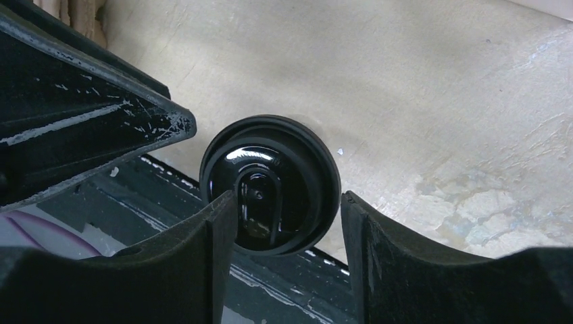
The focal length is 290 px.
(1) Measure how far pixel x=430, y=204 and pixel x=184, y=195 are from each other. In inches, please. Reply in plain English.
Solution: Taking depth into account, pixel x=430, y=204 and pixel x=184, y=195 are 9.4 inches apart.
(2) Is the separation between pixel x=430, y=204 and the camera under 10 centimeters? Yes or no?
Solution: No.
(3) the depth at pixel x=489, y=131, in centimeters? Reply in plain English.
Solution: In camera coordinates, pixel x=489, y=131 has a depth of 23.4 centimeters.
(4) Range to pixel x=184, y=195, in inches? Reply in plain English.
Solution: The range from the camera to pixel x=184, y=195 is 12.1 inches.
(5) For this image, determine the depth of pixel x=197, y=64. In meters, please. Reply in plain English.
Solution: Pixel x=197, y=64 has a depth from the camera of 0.270 meters.
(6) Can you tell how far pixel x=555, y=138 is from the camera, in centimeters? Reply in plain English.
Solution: In this image, the depth of pixel x=555, y=138 is roughly 22.5 centimeters.
